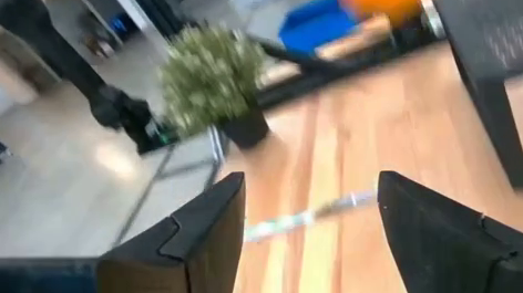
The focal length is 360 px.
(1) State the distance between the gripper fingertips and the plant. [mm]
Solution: Roughly 419 mm
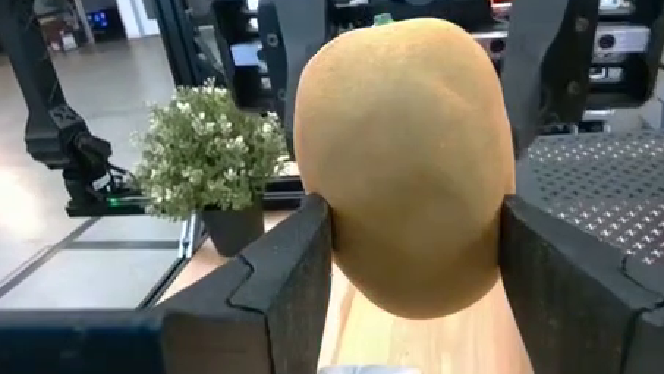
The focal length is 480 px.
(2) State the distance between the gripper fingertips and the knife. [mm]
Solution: Roughly 363 mm
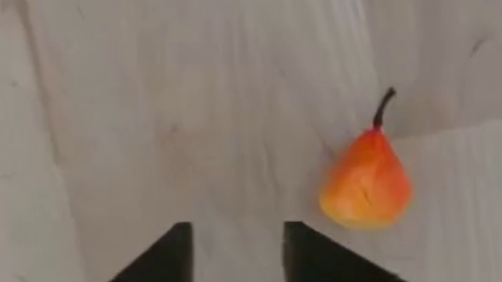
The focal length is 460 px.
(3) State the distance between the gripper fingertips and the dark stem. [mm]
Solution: Roughly 104 mm
